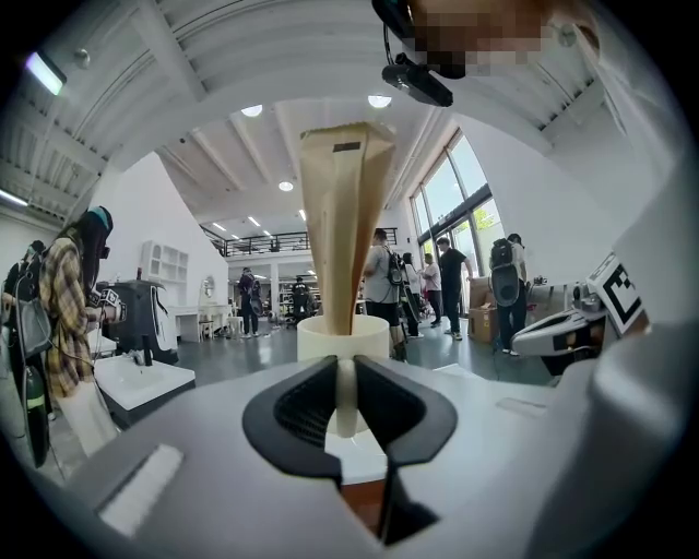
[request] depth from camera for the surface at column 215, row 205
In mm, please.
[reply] Approximately 6208mm.
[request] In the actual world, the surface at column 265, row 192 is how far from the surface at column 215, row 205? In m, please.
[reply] That's roughly 2.523m.
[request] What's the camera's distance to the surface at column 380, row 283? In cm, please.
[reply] The surface at column 380, row 283 sits about 189.2cm away.
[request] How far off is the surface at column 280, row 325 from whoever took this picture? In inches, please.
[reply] 196.6in from the camera.
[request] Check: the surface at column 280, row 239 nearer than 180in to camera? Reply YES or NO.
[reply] NO
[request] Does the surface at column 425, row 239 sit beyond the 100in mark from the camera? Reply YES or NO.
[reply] YES
